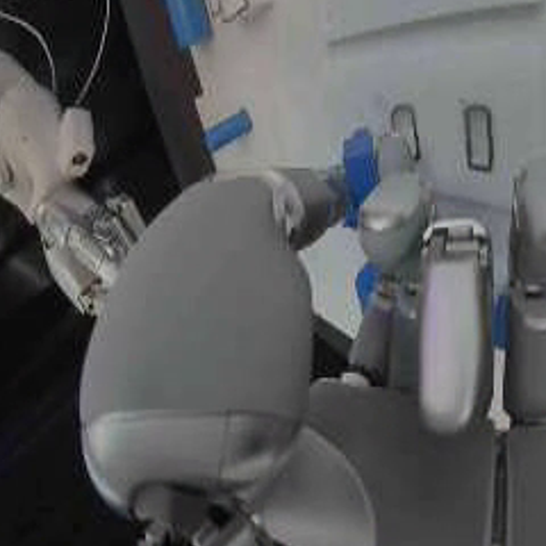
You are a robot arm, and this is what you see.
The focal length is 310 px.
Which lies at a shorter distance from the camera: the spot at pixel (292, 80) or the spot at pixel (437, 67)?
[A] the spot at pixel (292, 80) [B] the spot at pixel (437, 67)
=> [B] the spot at pixel (437, 67)
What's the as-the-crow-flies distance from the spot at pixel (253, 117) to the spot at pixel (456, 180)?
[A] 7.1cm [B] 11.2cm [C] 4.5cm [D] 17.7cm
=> [D] 17.7cm
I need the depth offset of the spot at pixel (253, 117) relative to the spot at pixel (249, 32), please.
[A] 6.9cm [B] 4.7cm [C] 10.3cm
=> [B] 4.7cm
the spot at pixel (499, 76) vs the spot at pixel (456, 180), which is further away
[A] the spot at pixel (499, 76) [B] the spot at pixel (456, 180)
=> [B] the spot at pixel (456, 180)
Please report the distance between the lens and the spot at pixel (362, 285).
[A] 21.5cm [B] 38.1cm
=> [A] 21.5cm
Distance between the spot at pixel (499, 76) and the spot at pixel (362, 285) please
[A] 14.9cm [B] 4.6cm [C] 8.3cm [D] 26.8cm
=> [A] 14.9cm
